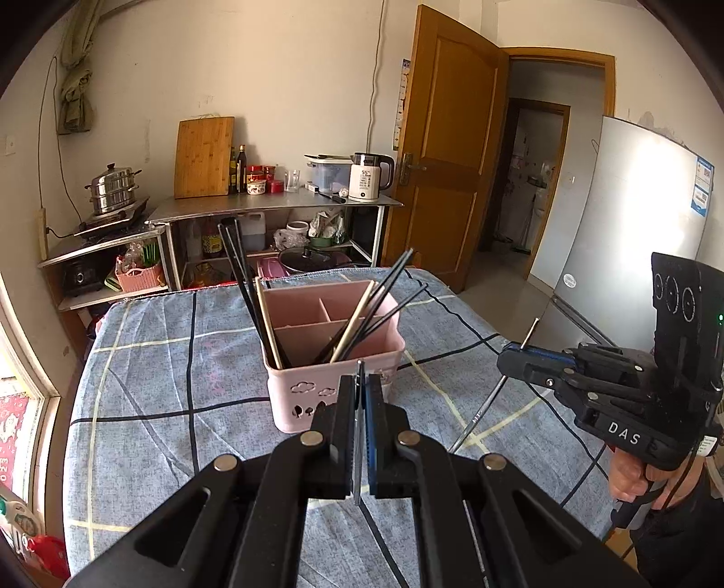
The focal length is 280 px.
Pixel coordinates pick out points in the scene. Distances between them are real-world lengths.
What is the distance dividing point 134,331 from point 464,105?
70.52 inches

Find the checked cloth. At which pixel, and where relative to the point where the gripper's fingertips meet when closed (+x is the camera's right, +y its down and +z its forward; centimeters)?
[181,362], offset (-26.4, 4.1, 22.2)

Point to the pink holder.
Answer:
(335, 371)

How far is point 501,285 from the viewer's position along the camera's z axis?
238.9cm

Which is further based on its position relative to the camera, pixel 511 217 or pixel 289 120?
pixel 511 217

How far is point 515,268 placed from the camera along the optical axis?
112.53 inches

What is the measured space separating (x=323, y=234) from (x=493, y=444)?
146.7cm

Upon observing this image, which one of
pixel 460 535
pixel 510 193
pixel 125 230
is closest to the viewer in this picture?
pixel 460 535

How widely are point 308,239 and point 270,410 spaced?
130.5 cm

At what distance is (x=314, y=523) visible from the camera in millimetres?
210

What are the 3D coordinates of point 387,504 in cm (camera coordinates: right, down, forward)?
(3.0, 19.8, 23.6)

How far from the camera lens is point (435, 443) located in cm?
7.4

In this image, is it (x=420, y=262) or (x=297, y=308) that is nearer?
(x=297, y=308)

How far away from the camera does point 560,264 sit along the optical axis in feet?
7.206

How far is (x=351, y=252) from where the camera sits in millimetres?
1658

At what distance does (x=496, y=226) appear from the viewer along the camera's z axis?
10.092 feet

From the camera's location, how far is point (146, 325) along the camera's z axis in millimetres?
398

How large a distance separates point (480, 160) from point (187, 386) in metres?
1.871

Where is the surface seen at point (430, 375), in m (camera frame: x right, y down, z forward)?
(0.109, 0.096, 0.400)
